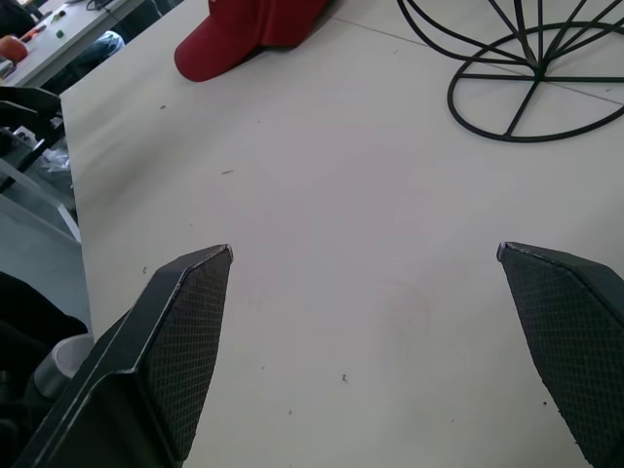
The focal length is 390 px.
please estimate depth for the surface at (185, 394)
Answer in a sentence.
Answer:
I'd estimate 6.9 cm.
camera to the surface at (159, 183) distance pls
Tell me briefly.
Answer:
About 41.2 cm from the camera.
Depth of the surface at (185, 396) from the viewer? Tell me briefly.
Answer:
Somewhere near 6.9 cm.
